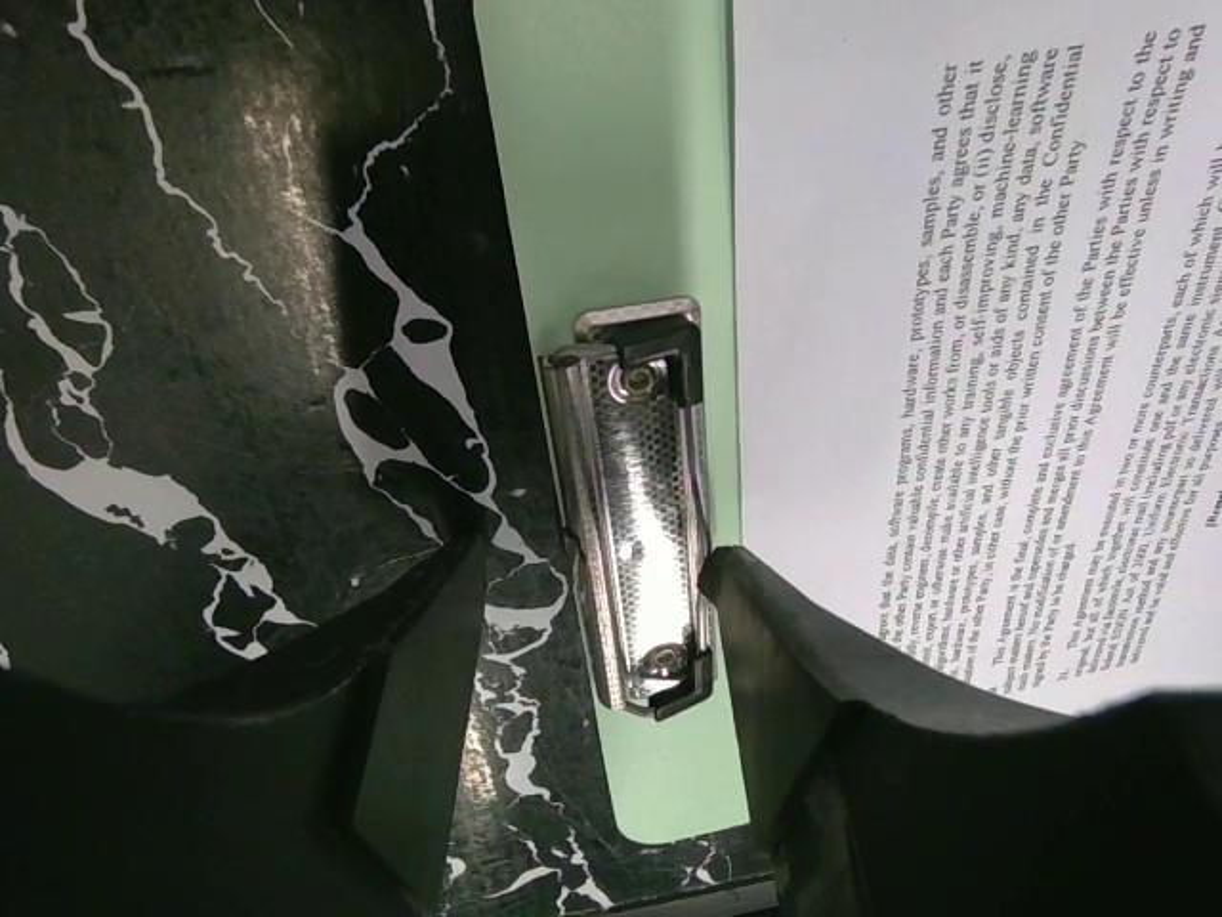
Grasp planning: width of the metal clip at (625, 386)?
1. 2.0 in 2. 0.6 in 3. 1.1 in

3

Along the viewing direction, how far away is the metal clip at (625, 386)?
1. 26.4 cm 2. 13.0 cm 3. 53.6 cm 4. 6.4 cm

2

